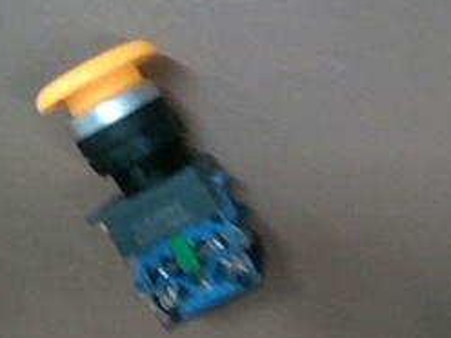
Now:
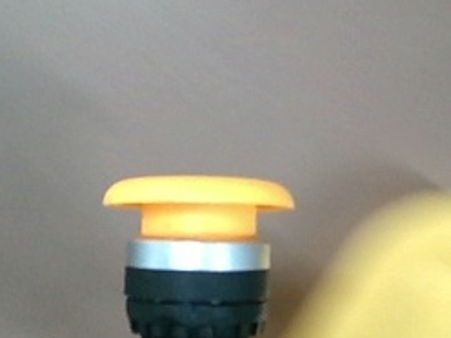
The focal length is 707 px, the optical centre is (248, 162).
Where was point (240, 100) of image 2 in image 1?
out of view
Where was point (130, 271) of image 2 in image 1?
moved
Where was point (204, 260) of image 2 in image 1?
moved
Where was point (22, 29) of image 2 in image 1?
out of view
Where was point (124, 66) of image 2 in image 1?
out of view
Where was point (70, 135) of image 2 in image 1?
out of view
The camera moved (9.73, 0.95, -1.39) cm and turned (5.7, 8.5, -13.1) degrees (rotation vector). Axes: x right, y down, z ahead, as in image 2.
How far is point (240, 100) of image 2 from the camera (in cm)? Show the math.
In image 1: out of view, so can't triangulate
Estimated depth ~ 24.0 cm
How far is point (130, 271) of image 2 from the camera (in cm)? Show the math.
In image 1: it moved, so can't triangulate
Estimated depth ~ 13.3 cm
